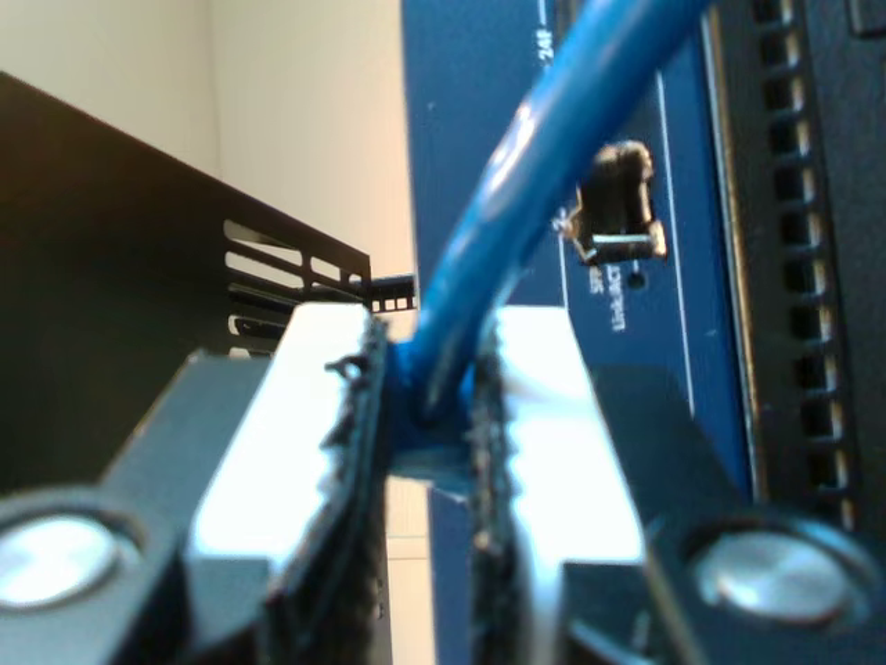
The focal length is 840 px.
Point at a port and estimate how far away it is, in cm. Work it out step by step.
Pixel: (613, 227)
Opposite edges: (570, 212), (651, 198)
Apparent span = sqrt((651 - 570)^2 + (212 - 198)^2) = 82 px
Actual span: about 1.1 cm
Distance = focal length * actual span / apparent span = 840 * 1.1 / 82 = 11.3 cm
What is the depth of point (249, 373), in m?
0.088
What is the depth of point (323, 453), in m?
0.075
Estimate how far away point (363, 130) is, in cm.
290.6
